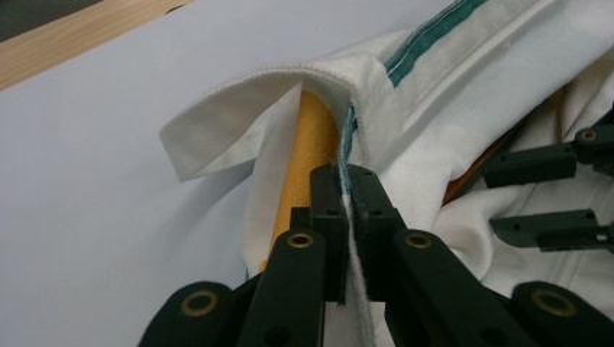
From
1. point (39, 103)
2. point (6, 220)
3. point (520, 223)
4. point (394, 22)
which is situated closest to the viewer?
point (520, 223)

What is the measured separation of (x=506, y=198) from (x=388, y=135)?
0.311 ft

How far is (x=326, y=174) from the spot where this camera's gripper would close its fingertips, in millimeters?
17

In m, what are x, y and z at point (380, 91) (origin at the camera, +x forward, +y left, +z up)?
(0.108, -0.025, 0.028)

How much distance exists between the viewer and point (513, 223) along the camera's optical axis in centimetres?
14.2

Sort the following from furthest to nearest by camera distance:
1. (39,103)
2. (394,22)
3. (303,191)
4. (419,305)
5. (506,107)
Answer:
(394,22) → (39,103) → (506,107) → (303,191) → (419,305)

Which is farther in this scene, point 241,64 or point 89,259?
point 241,64

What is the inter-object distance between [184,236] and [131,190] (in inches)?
2.01

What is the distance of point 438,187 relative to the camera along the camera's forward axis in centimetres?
14.0

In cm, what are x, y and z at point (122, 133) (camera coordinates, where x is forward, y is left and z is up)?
(22.7, 13.4, 2.9)

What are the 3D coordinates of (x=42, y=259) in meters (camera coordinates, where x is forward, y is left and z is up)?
(0.181, 0.154, -0.050)

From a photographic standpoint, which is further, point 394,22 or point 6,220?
point 394,22

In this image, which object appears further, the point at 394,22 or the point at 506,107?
the point at 394,22

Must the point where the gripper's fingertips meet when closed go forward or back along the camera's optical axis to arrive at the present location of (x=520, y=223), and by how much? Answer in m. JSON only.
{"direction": "forward", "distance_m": 0.027}

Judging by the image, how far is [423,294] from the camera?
0.057 meters

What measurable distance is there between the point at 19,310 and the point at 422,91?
233 mm

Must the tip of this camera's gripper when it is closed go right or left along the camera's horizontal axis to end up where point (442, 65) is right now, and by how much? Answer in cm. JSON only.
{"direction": "right", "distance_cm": 5.2}

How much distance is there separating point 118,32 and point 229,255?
0.268 metres

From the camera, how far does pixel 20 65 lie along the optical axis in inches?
11.11

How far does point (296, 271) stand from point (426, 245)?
0.097 ft

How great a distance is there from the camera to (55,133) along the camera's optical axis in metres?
0.225

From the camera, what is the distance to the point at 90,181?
0.207 metres

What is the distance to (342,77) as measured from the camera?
9.4cm

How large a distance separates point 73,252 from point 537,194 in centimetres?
28.2

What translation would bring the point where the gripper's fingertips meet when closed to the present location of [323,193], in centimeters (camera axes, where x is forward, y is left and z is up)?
(-2.5, 0.5, 0.2)

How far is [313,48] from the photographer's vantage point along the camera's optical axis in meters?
0.282

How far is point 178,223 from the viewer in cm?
19.5
